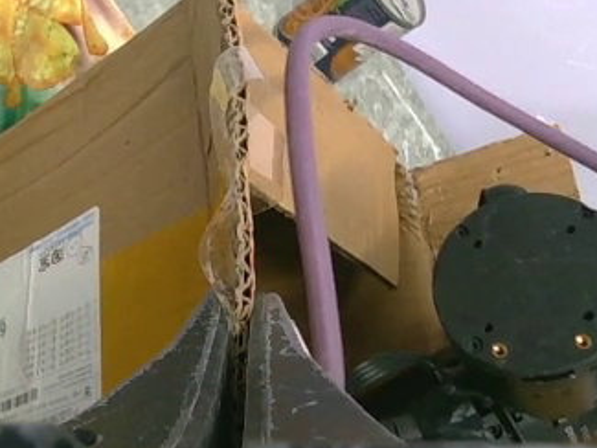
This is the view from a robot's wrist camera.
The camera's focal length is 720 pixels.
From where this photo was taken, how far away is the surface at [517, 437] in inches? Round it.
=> 10 inches
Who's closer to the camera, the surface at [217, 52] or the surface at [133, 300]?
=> The surface at [217, 52]
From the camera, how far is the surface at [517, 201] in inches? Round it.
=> 9 inches
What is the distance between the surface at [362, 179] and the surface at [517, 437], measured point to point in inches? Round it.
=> 5 inches
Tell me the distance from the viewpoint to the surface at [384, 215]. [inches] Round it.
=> 12 inches
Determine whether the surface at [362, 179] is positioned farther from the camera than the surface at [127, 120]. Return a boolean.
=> True
